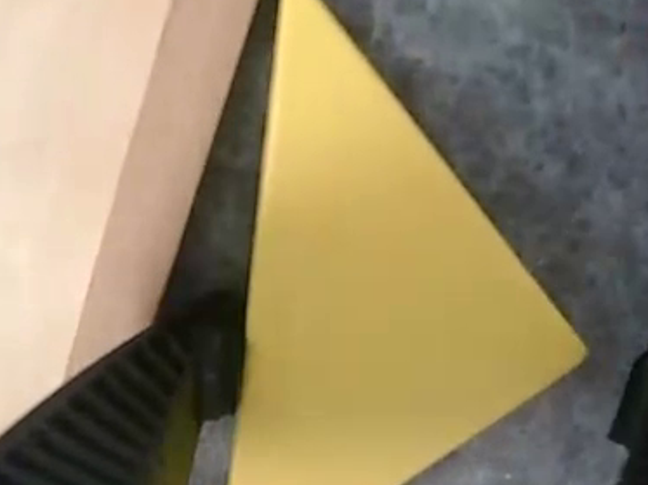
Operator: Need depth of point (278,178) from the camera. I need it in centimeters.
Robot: ~10.4 cm
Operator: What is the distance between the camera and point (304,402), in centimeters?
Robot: ~11.8 cm
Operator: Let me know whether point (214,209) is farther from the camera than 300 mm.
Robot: no
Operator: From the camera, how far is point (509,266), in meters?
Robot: ~0.112 m
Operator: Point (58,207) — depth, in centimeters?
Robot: ~11.0 cm
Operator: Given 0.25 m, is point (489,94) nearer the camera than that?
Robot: yes
